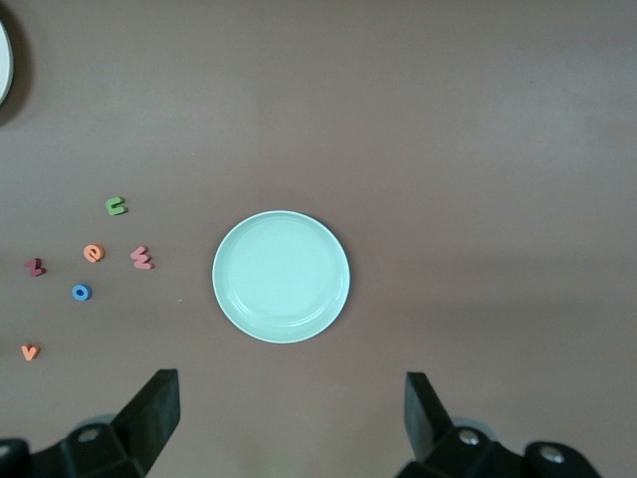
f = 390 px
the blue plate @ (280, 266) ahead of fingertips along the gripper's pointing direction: 0.41 m
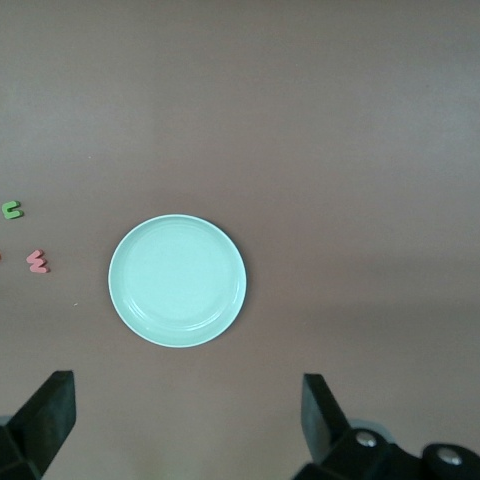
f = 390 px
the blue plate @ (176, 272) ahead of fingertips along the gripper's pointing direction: 0.41 m
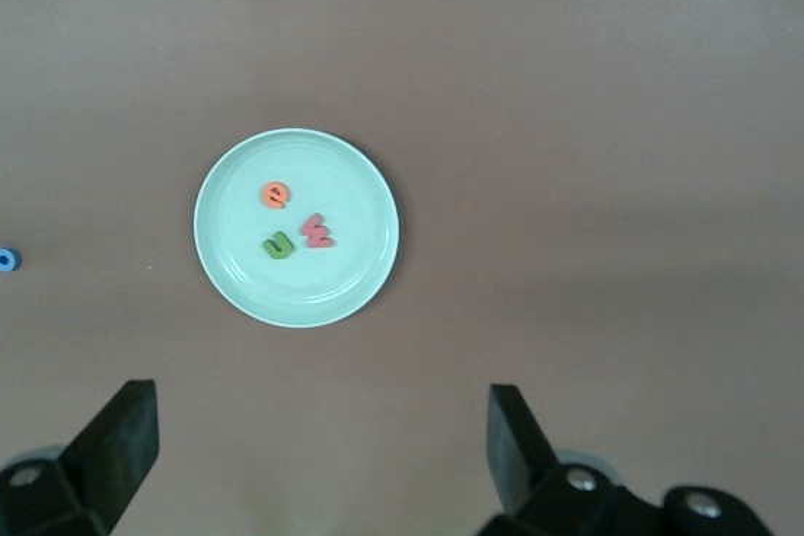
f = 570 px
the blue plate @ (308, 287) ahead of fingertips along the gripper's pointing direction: 0.41 m
